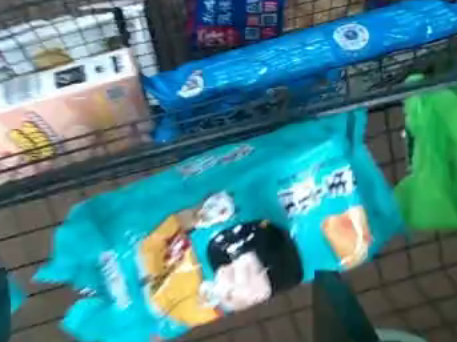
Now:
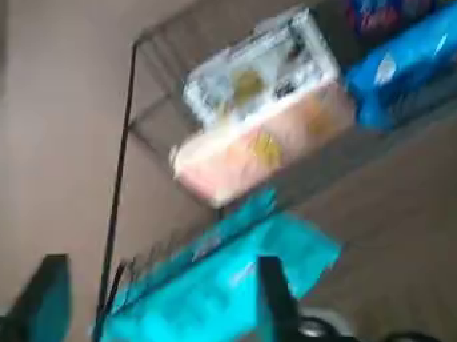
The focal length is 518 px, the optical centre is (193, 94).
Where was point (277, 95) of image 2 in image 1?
[60, 81]
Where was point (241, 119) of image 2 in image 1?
[7, 95]
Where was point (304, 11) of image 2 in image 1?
[141, 0]
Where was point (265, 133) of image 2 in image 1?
[35, 120]
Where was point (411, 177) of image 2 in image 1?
hidden
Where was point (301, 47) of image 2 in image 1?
[126, 38]
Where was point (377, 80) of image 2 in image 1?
[180, 94]
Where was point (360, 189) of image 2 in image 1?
hidden
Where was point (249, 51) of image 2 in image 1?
[64, 25]
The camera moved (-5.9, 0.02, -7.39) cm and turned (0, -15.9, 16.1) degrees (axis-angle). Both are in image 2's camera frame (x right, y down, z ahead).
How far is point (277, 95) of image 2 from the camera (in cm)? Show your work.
In image 1: (60, 81)
Lens distortion: small
With the camera's turn undone = (60, 81) rotated by (0, 15.9, -16.1) degrees = (206, 98)
Shift in x = 206 - 277 = -71 px
Pixels from centre = 206 - 193 = 13 px
Depth = (focal length * move right - pixels from centre * move ahead) / shift = (518 * (-5.9) - 13 * (-7.39)) / (-71) = (-3056.2 - (-96.07)) / (-71) = -2960.13 / (-71) = 41.7 cm
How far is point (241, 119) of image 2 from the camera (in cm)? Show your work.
In image 1: (7, 95)
Lens distortion: small
With the camera's turn undone = (7, 95) rotated by (0, 15.9, -16.1) degrees = (163, 124)
Shift in x = 163 - 241 = -78 px
Pixels from centre = 163 - 193 = -30 px
Depth = (focal length * move right - pixels from centre * move ahead) / shift = (518 * (-5.9) - (-30) * (-7.39)) / (-78) = (-3056.2 - 221.7) / (-78) = -3277.9 / (-78) = 42.0 cm
